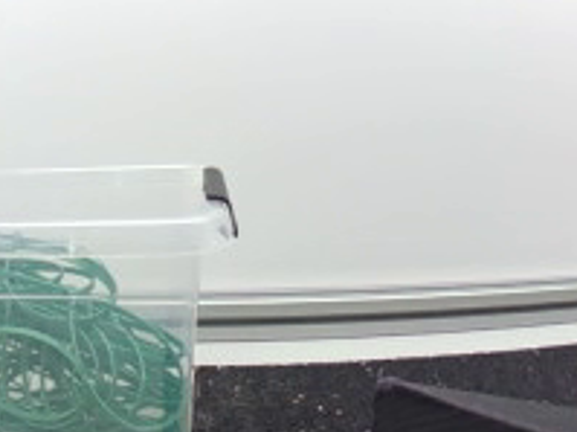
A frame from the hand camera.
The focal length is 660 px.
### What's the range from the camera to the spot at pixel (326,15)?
0.600 m

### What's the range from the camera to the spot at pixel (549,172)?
0.664 m

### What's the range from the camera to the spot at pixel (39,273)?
0.290 m

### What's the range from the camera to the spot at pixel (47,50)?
0.572 m

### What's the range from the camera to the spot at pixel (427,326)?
0.626 m

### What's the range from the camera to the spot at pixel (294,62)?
0.606 m

